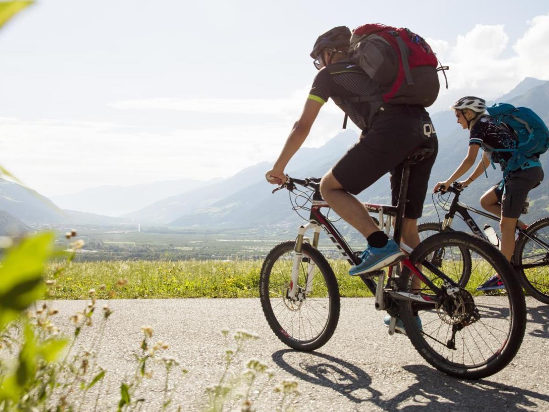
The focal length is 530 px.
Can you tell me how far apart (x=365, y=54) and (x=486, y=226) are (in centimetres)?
370

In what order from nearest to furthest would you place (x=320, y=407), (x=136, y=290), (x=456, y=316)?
(x=320, y=407) → (x=456, y=316) → (x=136, y=290)

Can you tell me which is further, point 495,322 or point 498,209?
point 498,209

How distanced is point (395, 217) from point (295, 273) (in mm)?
990

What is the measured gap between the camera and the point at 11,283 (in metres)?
0.53

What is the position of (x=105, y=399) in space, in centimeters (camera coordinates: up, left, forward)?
(-109, 95, 302)

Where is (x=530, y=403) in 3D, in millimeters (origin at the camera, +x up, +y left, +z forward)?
(-1099, -1430, 2955)

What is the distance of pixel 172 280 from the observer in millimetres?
7981

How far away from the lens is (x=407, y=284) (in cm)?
385

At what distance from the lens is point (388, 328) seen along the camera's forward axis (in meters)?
4.69

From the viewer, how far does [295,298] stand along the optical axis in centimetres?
467

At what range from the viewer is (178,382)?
3.38 meters

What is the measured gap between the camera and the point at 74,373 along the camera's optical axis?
2279mm

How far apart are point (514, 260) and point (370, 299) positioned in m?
1.79

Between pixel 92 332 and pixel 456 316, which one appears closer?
pixel 456 316

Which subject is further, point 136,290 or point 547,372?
point 136,290

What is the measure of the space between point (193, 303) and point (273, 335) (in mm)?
1769

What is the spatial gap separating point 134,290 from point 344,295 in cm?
288

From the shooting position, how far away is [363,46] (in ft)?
12.9

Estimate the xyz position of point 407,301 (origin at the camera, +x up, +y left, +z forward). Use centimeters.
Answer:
(-69, -96, 381)

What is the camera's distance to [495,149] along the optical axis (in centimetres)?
611

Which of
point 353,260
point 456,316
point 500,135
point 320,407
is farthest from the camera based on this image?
point 500,135

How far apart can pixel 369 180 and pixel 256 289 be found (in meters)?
3.81
